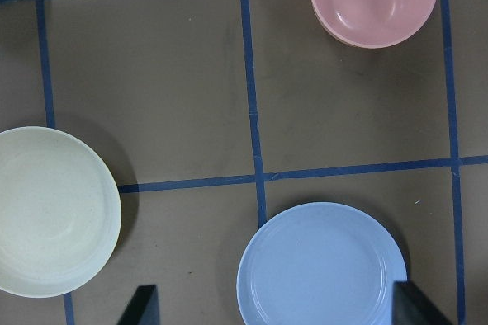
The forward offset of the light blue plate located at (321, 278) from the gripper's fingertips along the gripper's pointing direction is 12 inches.
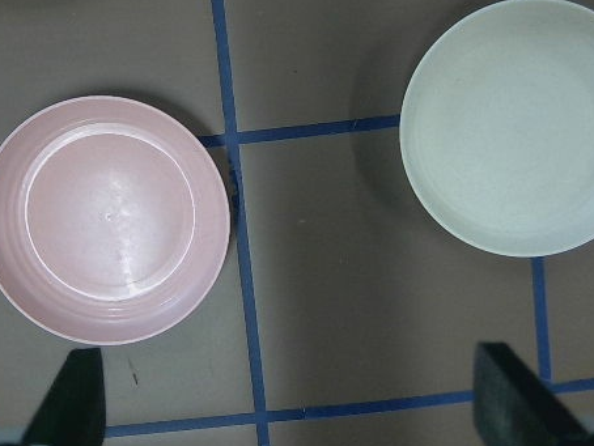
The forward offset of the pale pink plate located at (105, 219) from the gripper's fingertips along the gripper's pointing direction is 13 inches.
